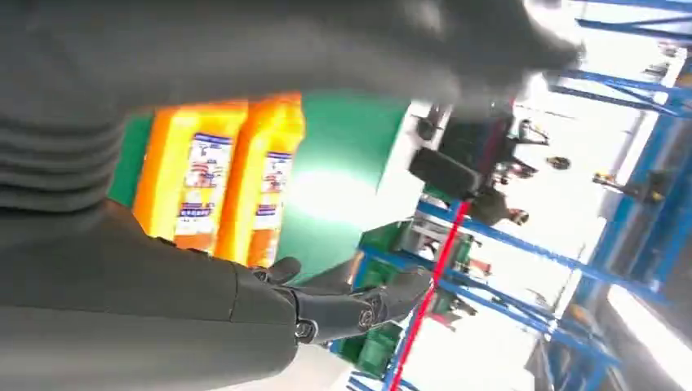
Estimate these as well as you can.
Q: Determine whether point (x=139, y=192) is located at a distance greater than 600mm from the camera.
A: No.
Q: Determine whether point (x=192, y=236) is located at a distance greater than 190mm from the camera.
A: Yes.
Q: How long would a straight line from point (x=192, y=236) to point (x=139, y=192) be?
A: 6.3cm.
